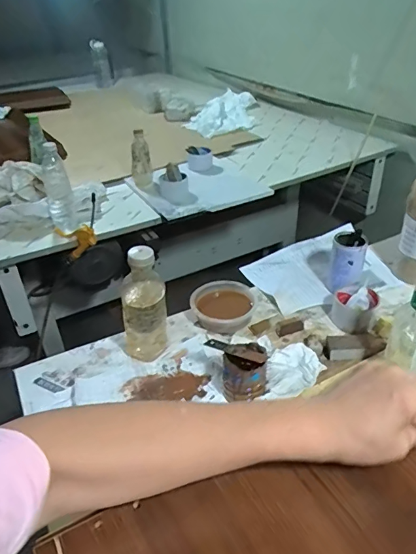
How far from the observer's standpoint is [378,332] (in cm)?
81.2

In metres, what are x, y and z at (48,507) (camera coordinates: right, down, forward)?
(-0.109, 0.157, 0.299)

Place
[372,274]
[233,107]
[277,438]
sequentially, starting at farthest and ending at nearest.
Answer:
[233,107], [372,274], [277,438]

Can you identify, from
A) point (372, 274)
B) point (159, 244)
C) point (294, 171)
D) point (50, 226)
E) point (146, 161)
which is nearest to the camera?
point (372, 274)

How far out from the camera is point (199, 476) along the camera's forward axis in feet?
1.119

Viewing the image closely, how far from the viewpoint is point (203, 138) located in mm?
1738

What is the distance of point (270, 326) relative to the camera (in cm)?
82.3

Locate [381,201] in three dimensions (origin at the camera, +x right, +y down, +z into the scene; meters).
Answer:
(0.667, -0.291, 1.697)

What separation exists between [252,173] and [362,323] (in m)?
0.778

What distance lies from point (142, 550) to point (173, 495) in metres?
0.044

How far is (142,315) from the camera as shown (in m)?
0.713

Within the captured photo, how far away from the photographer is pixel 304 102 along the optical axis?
2022mm

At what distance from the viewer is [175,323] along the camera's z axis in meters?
0.859

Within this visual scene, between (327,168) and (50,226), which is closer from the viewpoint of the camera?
(50,226)

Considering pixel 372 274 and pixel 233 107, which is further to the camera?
pixel 233 107

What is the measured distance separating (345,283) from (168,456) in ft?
2.184

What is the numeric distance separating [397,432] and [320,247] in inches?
28.23

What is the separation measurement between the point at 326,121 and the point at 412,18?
521 millimetres

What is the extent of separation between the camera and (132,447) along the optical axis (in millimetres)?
313

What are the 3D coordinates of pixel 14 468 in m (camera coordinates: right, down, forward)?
(-0.118, 0.117, 0.269)

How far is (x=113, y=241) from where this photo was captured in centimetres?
117.6

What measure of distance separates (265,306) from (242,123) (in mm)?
1186

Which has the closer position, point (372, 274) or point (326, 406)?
point (326, 406)
